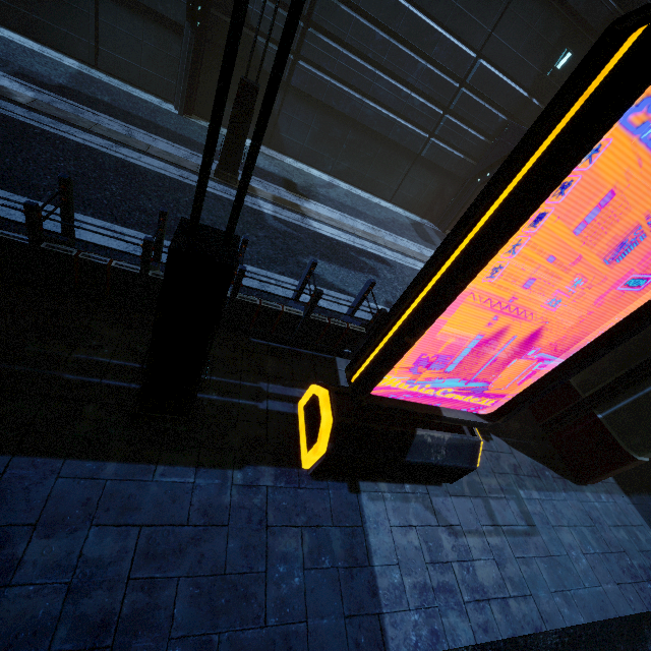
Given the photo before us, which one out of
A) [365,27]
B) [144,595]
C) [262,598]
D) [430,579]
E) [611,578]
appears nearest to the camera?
[144,595]

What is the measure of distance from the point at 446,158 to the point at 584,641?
15.2m

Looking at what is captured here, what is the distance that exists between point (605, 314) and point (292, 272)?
5.58 m

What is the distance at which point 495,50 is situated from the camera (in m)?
11.9

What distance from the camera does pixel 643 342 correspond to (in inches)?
237

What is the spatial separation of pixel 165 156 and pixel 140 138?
952 millimetres

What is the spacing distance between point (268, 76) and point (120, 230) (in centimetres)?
933

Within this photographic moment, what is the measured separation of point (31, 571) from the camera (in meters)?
2.64

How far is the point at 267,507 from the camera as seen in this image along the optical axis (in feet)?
12.3

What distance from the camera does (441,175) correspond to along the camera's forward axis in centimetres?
1490

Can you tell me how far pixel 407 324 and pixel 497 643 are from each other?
4.22 meters

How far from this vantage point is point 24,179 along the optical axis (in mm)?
5770

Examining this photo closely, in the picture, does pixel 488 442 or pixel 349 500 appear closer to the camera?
pixel 349 500

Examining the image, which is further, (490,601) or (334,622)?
(490,601)

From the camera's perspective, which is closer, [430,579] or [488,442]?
[430,579]

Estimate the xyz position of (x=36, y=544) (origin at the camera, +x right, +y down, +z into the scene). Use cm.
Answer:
(-245, 185, 275)

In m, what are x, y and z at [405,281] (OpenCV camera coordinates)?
(2.43, -1.35, 9.91)

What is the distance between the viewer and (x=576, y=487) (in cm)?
652

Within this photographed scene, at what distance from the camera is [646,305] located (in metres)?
3.23

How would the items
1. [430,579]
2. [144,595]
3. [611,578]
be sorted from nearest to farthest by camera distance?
[144,595], [430,579], [611,578]

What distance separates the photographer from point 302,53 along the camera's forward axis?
1117 centimetres

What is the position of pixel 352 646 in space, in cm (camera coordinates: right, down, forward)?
(27, 316, 321)

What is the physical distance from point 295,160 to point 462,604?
14.5 meters
